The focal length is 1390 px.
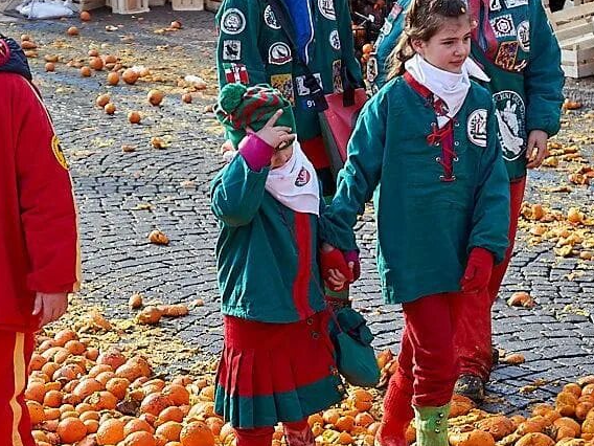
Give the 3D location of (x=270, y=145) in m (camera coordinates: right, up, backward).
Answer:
(-0.09, 0.26, -4.65)

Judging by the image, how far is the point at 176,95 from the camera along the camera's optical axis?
44.9 ft

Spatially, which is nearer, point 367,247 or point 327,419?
point 327,419

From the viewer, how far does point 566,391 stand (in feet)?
19.2

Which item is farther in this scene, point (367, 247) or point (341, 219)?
point (367, 247)

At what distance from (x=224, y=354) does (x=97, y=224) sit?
4308mm

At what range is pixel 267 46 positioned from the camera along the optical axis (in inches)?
234

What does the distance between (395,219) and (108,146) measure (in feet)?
22.5

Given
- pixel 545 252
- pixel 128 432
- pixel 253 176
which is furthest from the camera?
pixel 545 252

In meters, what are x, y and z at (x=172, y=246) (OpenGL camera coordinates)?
(-0.76, -0.14, -8.59)

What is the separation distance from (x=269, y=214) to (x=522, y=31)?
67.8 inches

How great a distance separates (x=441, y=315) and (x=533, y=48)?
155cm

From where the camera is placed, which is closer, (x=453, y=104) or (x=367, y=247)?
(x=453, y=104)

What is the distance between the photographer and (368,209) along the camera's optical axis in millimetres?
9660

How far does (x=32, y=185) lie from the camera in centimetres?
462

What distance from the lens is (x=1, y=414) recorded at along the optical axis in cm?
472

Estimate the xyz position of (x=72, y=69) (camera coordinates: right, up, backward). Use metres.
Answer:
(-2.39, 1.64, -15.13)

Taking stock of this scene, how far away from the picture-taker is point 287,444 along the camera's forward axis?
5.26 m

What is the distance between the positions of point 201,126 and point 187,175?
6.09 ft

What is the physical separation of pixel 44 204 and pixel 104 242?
4143 millimetres

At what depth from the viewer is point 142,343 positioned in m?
6.92

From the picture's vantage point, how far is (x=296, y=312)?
4.80 metres

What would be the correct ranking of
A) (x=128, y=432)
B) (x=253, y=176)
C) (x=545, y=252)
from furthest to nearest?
(x=545, y=252) > (x=128, y=432) > (x=253, y=176)
